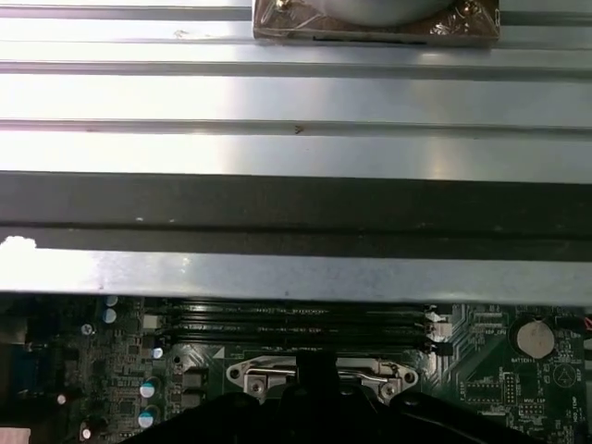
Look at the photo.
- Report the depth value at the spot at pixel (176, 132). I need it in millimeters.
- 241 millimeters, roughly.
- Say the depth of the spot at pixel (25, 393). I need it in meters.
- The camera is 0.190 meters from the spot at pixel (25, 393).
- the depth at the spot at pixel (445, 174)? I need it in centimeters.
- Depth: 23.4 centimeters.
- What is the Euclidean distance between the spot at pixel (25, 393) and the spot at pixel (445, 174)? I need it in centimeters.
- Somewhere around 27.0 centimeters.
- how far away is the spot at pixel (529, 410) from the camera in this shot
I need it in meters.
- Somewhere near 0.195 meters.
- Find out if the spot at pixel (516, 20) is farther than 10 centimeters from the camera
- Yes
